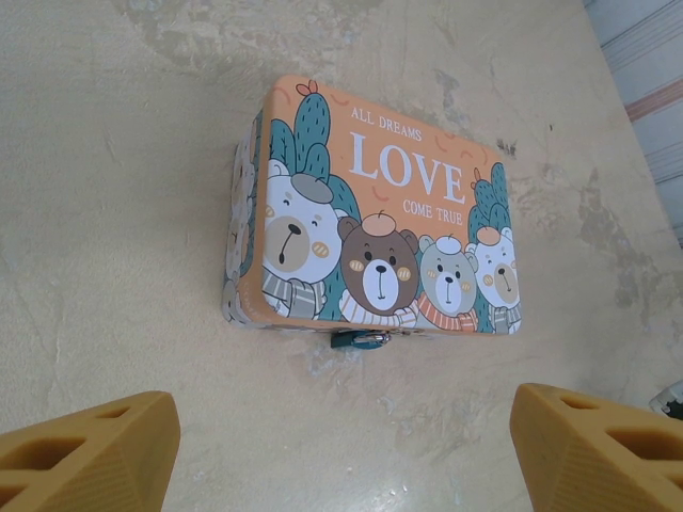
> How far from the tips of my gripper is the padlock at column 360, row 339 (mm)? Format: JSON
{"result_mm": 159}
